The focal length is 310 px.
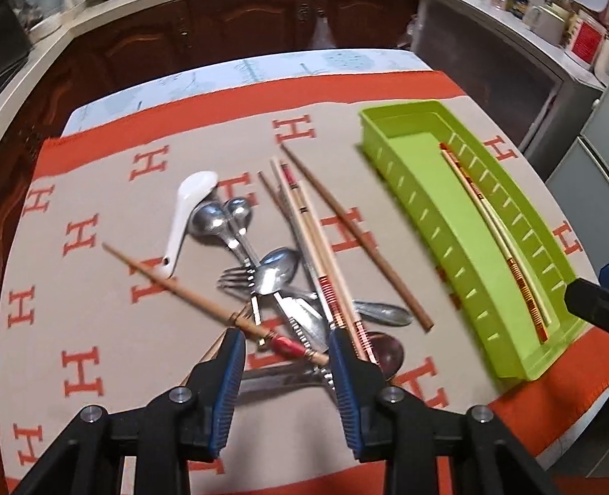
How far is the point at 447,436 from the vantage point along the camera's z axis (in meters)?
0.064

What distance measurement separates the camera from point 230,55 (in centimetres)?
80.0

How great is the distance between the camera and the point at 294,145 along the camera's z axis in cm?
33.0

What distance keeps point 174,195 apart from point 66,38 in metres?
0.742

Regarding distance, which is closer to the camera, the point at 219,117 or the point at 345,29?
the point at 219,117

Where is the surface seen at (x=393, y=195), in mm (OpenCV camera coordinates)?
(90, -52, 297)

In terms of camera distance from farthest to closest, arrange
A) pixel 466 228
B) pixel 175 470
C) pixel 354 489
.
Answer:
pixel 466 228
pixel 354 489
pixel 175 470

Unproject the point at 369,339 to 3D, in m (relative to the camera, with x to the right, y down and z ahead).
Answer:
(0.047, 0.066, 0.209)

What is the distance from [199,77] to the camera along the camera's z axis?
0.429 m

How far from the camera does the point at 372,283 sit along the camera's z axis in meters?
0.250

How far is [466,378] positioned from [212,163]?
1.061ft

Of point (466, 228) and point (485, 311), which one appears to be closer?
point (485, 311)

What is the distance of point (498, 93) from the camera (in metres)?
0.621

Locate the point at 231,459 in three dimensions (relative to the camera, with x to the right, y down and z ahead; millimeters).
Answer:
(-50, 151, 176)

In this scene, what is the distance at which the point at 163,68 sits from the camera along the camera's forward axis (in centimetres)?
74.6

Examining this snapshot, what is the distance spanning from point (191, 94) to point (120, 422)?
1.495 feet

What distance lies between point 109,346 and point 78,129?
1.261 ft

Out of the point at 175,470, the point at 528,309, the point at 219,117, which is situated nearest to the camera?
the point at 175,470

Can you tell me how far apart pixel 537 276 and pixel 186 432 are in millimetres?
331

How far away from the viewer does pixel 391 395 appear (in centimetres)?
7.4

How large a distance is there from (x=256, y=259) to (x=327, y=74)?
347 mm

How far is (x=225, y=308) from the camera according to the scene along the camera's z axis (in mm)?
236

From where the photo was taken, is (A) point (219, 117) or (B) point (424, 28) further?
(B) point (424, 28)
